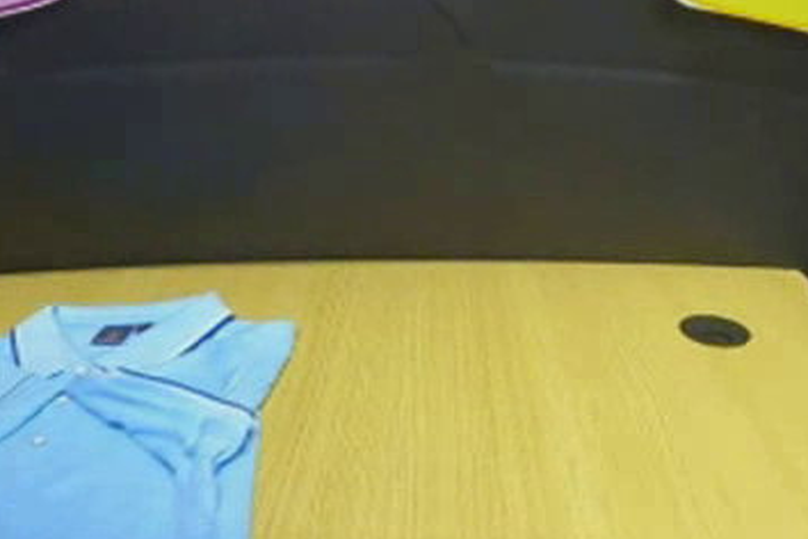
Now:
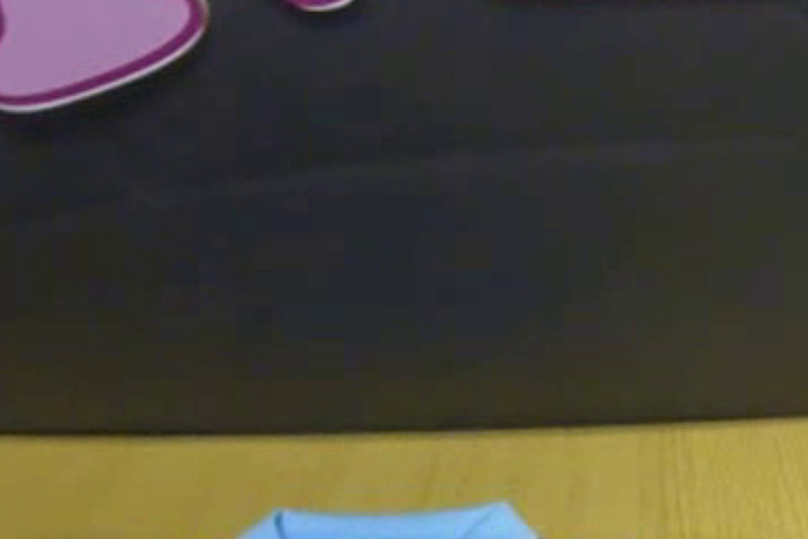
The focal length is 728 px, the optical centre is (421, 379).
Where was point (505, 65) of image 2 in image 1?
[241, 7]
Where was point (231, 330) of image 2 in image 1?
[38, 179]
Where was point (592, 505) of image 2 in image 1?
[273, 298]
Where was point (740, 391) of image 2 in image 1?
[387, 237]
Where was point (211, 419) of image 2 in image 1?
[11, 254]
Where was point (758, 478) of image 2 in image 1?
[392, 292]
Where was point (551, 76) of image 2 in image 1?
[268, 16]
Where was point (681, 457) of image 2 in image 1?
[340, 280]
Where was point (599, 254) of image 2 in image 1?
[287, 131]
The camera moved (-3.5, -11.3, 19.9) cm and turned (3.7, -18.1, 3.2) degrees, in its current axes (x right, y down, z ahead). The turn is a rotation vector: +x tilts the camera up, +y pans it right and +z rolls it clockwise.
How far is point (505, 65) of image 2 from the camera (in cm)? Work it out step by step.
Same point in image 1: (241, 7)
Lens distortion: too large to triangulate
Depth by eye: about 31.6 cm
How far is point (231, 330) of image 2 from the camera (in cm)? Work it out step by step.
Same point in image 1: (38, 179)
Lens distortion: too large to triangulate
Depth by eye: about 46.4 cm
